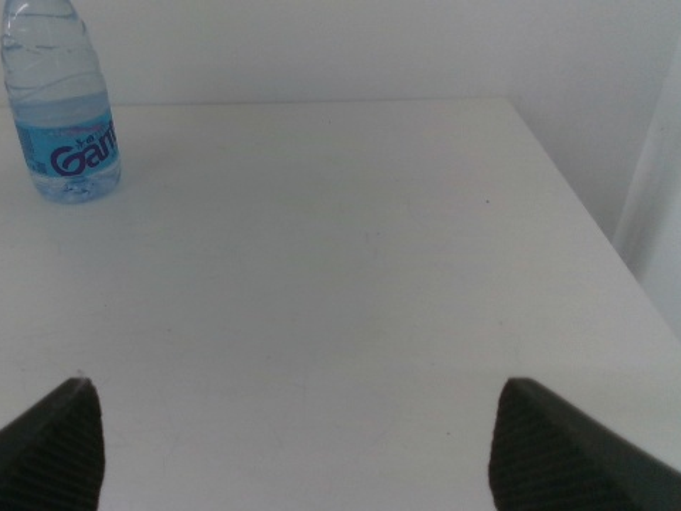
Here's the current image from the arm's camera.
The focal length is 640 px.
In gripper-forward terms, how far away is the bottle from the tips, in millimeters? 338 millimeters from the fingertips.
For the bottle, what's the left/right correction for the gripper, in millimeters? About 146 millimeters left, I think.
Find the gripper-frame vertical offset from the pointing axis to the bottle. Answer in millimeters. 32 millimeters up relative to the gripper axis.
